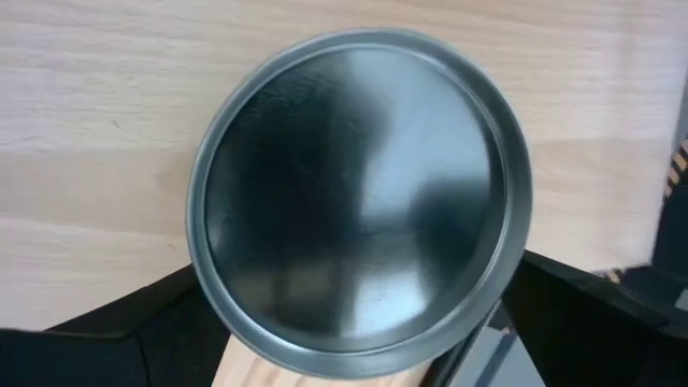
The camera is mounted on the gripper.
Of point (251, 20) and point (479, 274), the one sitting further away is point (251, 20).
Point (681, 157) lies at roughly 8.8 inches from the camera.
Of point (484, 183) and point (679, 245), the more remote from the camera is point (679, 245).
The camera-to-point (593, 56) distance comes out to 7.8 inches.
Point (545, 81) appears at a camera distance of 7.6 inches.
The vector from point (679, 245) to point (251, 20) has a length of 11.3 inches.
